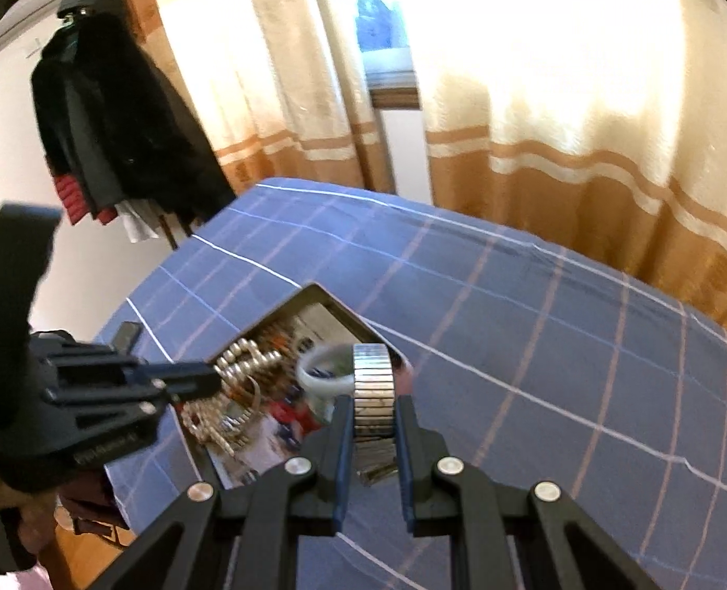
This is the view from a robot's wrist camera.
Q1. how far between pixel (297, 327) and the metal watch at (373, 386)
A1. About 245 mm.

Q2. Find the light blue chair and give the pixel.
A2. This photo doesn't show any light blue chair.

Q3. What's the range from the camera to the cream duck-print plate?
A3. I can't tell, because I don't see any cream duck-print plate.

